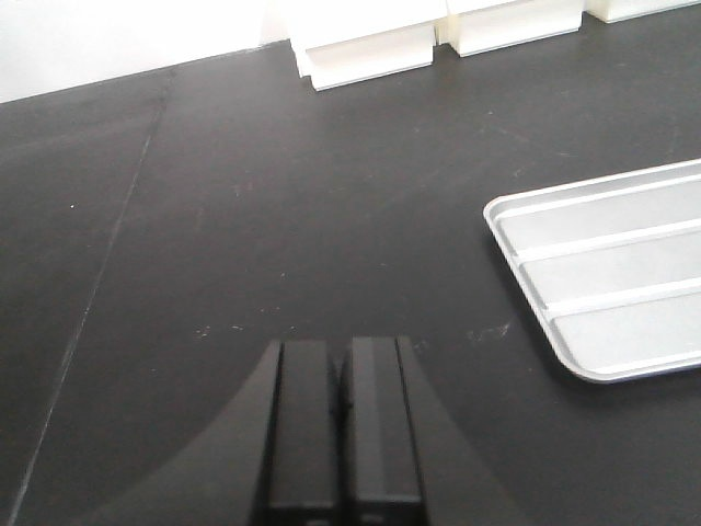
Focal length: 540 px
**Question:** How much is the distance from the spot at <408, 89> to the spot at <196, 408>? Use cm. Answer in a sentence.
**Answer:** A straight line from the spot at <408, 89> to the spot at <196, 408> would be 37.6 centimeters long.

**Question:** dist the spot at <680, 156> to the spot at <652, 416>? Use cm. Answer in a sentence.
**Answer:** distance from the spot at <680, 156> to the spot at <652, 416> is roughly 21.3 centimeters

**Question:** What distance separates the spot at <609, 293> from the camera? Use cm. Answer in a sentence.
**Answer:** Measured from the camera, the spot at <609, 293> is 28.2 centimeters away.

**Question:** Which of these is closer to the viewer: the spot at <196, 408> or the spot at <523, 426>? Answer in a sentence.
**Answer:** Looking at the spot at <196, 408> and the spot at <523, 426>, the camera sits closer to the spot at <523, 426>.

